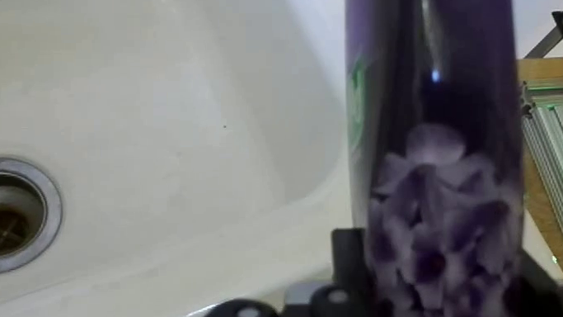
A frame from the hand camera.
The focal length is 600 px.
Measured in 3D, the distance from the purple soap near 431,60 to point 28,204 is 52.9 centimeters.
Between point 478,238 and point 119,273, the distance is 31.6 centimeters.
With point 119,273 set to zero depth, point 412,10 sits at -26.9 centimeters.
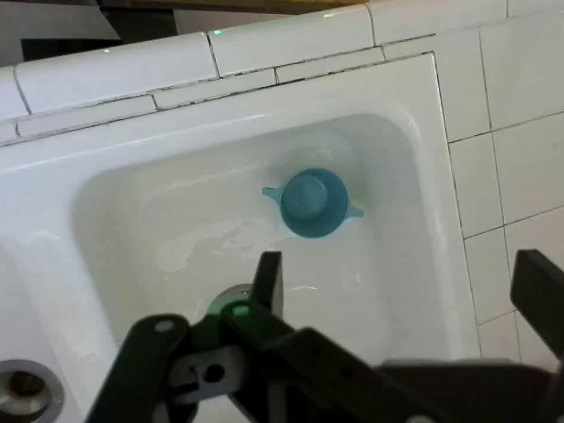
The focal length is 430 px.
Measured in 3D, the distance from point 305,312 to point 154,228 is 25.3 centimeters.
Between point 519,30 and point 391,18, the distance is 15.2 centimeters.
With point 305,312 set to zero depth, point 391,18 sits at -23.2 centimeters.
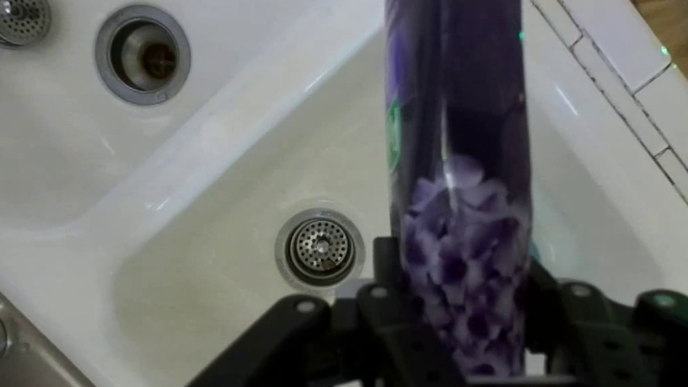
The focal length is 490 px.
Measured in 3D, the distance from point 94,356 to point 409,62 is 42.7 centimeters.
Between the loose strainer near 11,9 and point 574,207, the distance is 65.4 centimeters.
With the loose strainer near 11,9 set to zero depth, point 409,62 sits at -44.6 centimeters.
